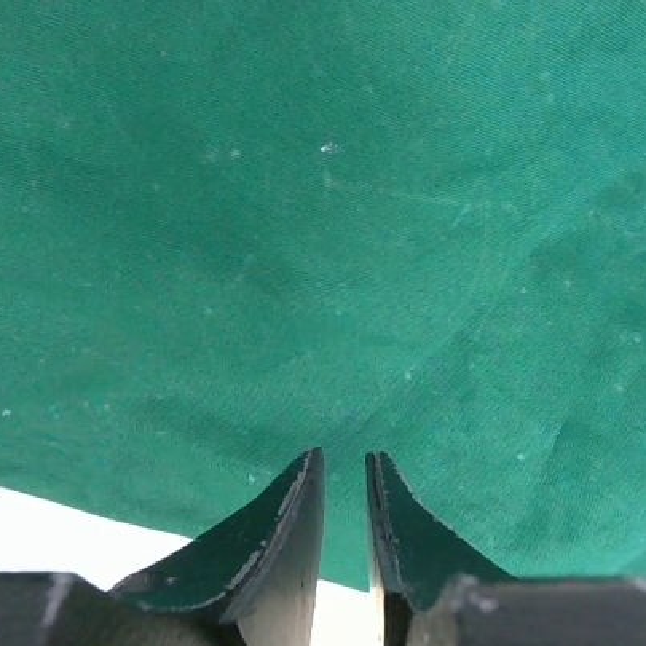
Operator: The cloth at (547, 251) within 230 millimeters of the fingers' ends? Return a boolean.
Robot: true
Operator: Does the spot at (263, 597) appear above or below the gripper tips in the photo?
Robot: below
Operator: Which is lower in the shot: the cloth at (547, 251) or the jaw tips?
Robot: the jaw tips
